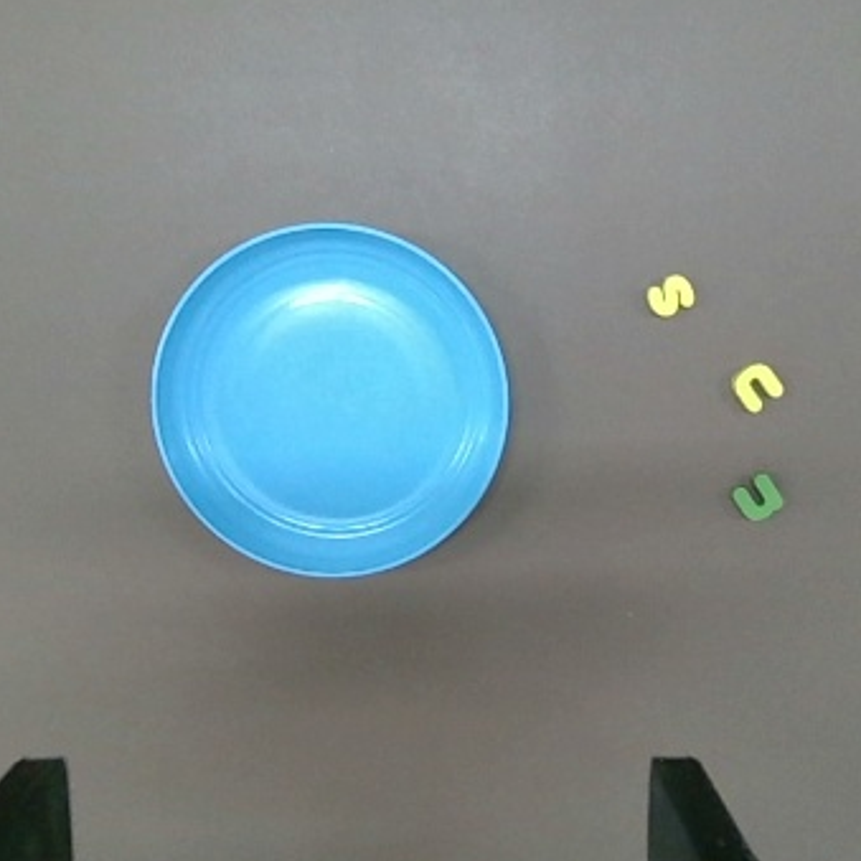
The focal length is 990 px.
Q: Tell me the sideways distance I'd have to cover to line up with the blue plate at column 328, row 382. Use m. Answer in a sentence.
A: Lining my fingers up with the blue plate takes a sideways move of 0.045 metres left.
Q: wrist camera: gripper needs up or down to point at the blue plate? Answer in a sentence.
A: To point right at the blue plate, the image-frame shift for the gripper is up.
Q: How far must I push the gripper forward so the fingertips line up with the blue plate? Use m. Answer in a sentence.
A: The fingertips would draw even with the blue plate after a forward move of 0.403 metres.
